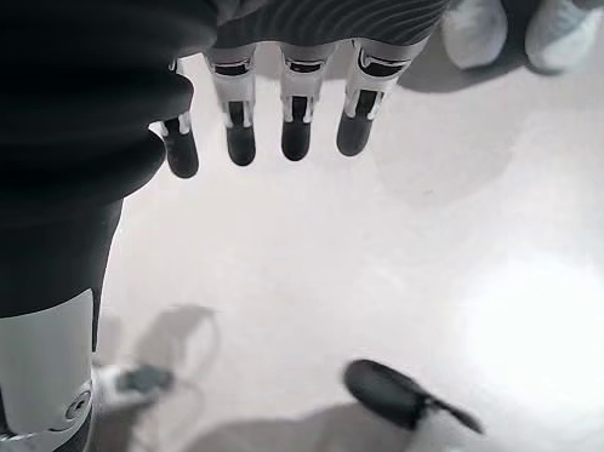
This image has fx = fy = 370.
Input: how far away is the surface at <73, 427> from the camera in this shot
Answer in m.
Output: The depth is 0.070 metres.
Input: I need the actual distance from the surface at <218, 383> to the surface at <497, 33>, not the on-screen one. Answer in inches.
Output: Somewhere around 29.8 inches.
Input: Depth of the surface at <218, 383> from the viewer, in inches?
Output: Looks like 25.0 inches.
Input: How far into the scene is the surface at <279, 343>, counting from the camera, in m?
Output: I'd estimate 0.638 metres.
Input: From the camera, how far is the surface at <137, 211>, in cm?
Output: It's 74.7 centimetres away.
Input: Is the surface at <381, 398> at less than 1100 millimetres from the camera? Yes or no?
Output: Yes
